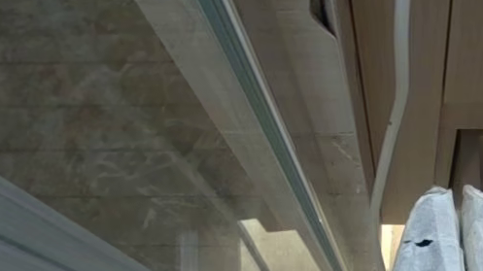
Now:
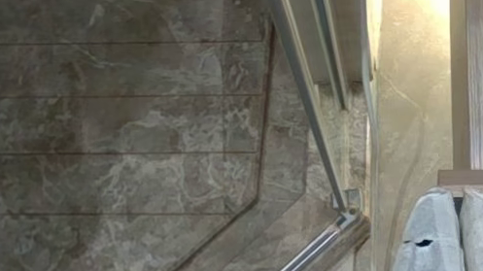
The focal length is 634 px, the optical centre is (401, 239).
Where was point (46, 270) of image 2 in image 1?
out of view
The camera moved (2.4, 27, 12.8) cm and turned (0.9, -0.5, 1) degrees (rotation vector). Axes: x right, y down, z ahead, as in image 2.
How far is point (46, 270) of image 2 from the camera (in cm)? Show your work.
In image 1: out of view, so can't triangulate
Depth: about 68.3 cm
